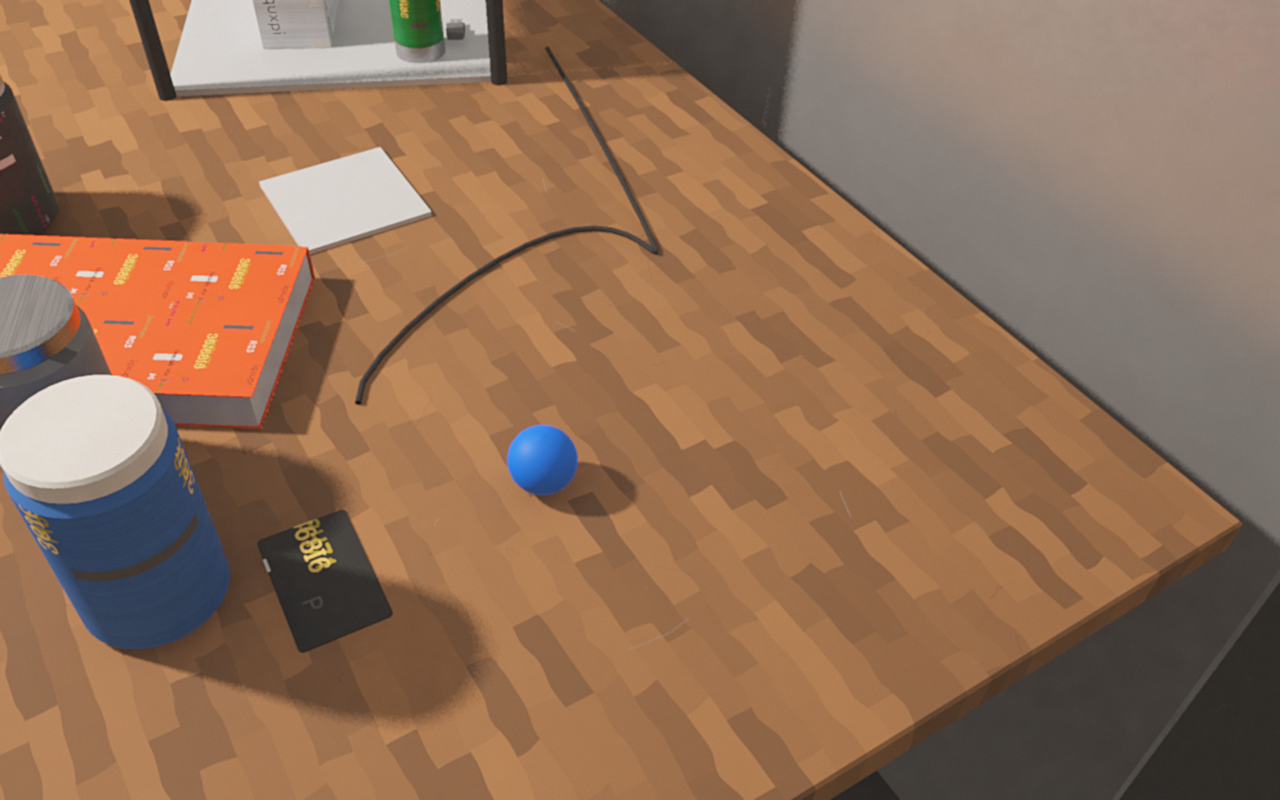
The jar at (x=115, y=509) and the point at (x=522, y=46) are sixty-nine centimetres apart.
Looking through the camera, the ball at (x=542, y=460) is about sixty-seven centimetres away.
Seen from the camera, the USB stick at (x=455, y=29) lies at a depth of one hundred seven centimetres.
The tile at (x=344, y=200) appears at a camera distance of ninety centimetres.
